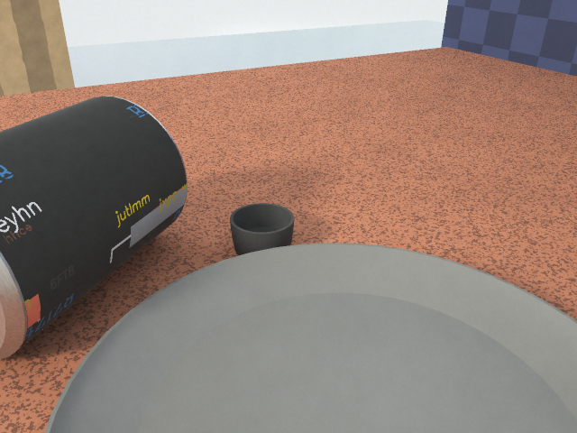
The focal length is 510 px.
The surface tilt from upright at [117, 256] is 22°.
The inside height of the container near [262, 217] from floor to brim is 0.013 metres.
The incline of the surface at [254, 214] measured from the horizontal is 86°.
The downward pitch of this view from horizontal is 28°.
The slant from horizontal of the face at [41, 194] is 46°.
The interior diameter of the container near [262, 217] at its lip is 0.029 metres.
